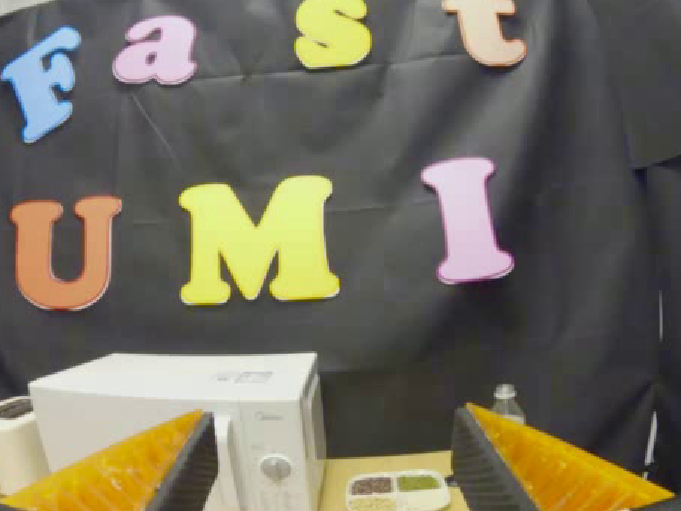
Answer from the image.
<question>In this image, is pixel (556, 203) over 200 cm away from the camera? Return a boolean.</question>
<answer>false</answer>
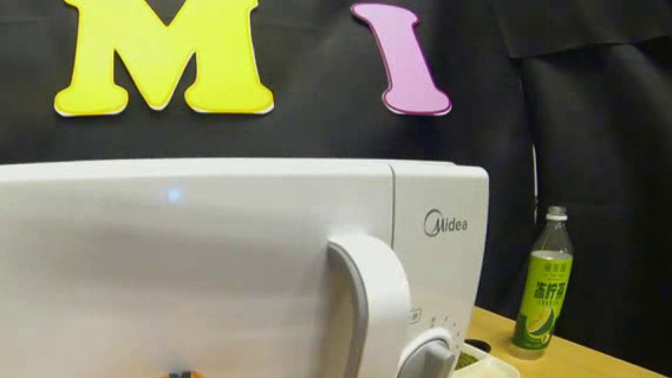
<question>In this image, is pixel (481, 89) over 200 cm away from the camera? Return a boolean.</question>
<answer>false</answer>
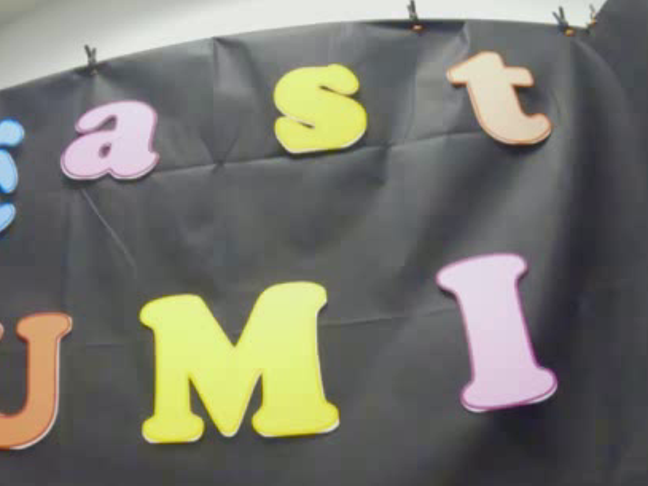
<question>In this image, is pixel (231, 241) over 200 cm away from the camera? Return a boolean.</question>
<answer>false</answer>
